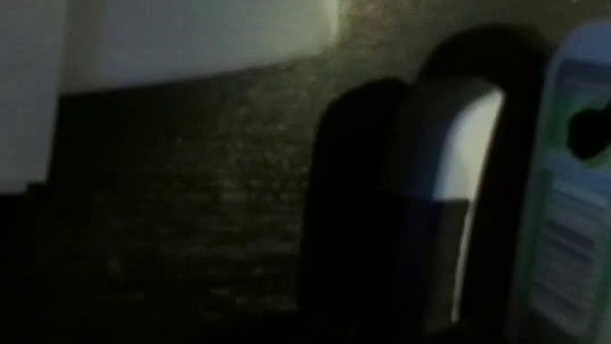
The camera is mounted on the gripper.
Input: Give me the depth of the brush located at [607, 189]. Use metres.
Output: 0.154 metres
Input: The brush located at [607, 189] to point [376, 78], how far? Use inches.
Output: 1.8 inches
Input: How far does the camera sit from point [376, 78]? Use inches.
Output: 6.2 inches
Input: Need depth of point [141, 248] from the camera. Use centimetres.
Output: 13.6 centimetres
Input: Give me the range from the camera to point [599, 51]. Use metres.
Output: 0.158 metres
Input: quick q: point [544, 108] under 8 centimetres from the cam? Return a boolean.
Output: false
